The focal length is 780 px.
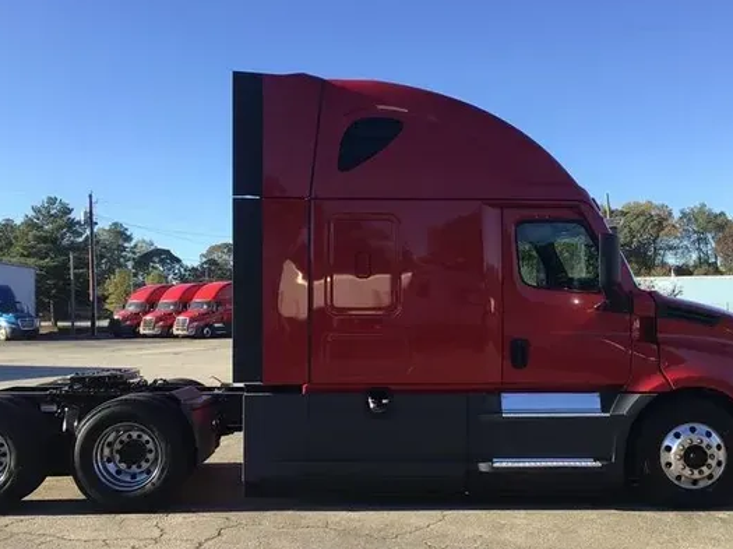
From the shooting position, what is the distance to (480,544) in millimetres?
5514

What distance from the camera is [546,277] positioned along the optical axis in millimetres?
6507

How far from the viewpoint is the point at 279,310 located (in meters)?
6.40

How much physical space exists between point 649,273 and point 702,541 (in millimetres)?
79074

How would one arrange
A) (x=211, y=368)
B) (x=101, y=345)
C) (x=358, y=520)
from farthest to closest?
1. (x=101, y=345)
2. (x=211, y=368)
3. (x=358, y=520)

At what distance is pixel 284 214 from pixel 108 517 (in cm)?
290

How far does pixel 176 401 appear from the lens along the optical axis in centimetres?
661

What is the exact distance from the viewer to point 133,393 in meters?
6.78

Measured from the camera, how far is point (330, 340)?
641 centimetres

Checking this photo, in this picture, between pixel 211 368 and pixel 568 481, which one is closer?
pixel 568 481

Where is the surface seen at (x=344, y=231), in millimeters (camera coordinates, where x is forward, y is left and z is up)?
(6410, 185, 356)

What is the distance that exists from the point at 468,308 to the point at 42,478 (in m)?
3.95

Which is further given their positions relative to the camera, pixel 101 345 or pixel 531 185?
pixel 101 345

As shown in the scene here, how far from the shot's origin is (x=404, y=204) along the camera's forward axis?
6.45m

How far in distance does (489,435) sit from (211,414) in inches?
98.8

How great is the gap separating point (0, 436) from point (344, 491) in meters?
2.99

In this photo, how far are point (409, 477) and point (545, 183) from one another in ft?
8.82

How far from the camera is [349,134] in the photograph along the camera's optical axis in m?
6.53

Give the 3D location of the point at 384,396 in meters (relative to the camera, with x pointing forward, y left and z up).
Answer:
(6.46, -0.15, -1.02)

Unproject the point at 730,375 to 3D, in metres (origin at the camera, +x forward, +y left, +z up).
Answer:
(6.39, -2.99, -0.83)

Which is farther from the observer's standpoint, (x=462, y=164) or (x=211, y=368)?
(x=211, y=368)

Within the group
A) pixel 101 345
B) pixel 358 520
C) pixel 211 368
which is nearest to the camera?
pixel 358 520

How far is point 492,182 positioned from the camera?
651 centimetres
